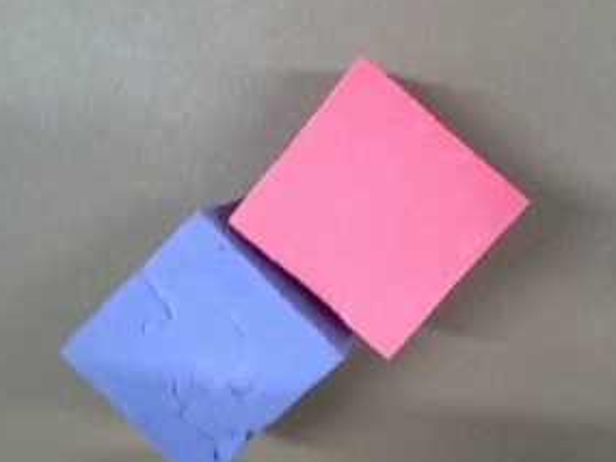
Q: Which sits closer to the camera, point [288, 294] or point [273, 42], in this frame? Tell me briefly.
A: That would be point [288, 294].
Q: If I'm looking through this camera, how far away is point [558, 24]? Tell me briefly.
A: 27.3 centimetres, roughly.
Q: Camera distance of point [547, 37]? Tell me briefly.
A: 27.4 centimetres or so.
